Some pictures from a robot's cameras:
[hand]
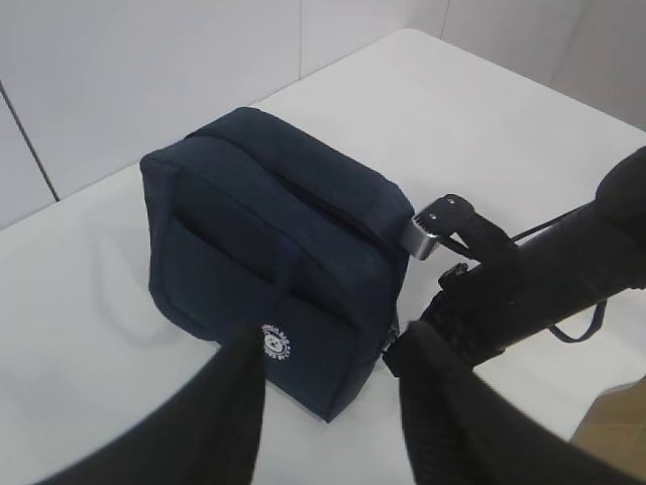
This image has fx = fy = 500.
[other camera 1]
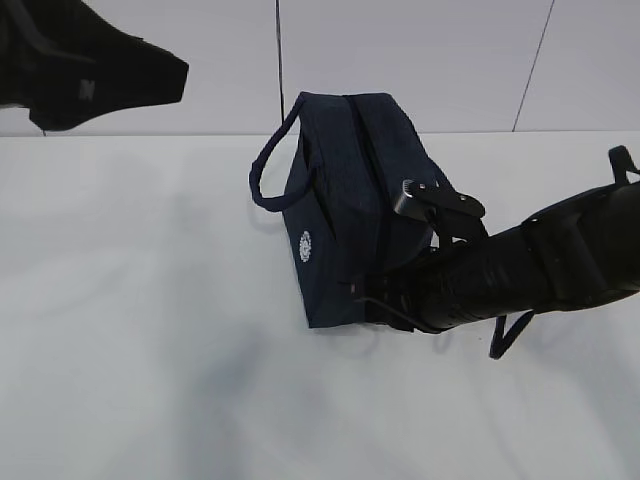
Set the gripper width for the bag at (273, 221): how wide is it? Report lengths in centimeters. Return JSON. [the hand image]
{"estimate_cm": 21.7}

